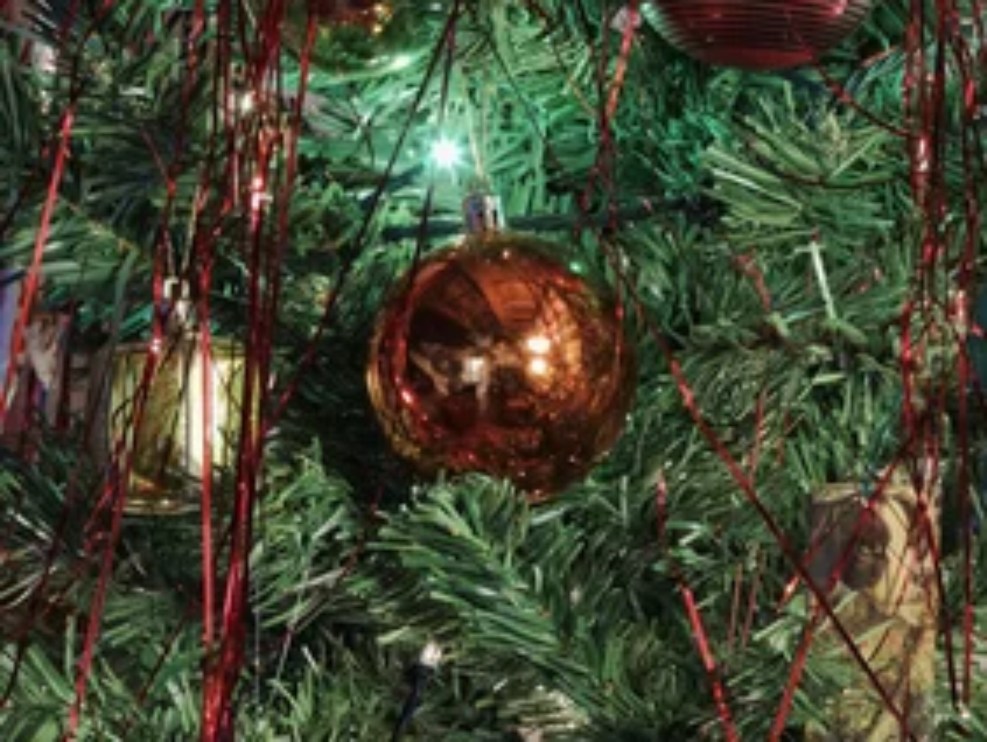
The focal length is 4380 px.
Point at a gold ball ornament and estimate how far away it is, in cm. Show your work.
Location: (502, 365)
Edge pixels: (383, 313), (624, 421)
Size in pixels = √((624 - 383)² + (421 - 313)²) = 264 px
Real size ≈ 6.1 cm
Depth = focal length × real size / size in pixels = 4380 × 6.1 / 264 = 101.2 cm
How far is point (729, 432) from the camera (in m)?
1.056
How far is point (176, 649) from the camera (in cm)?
105.2
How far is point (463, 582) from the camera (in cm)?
100.2
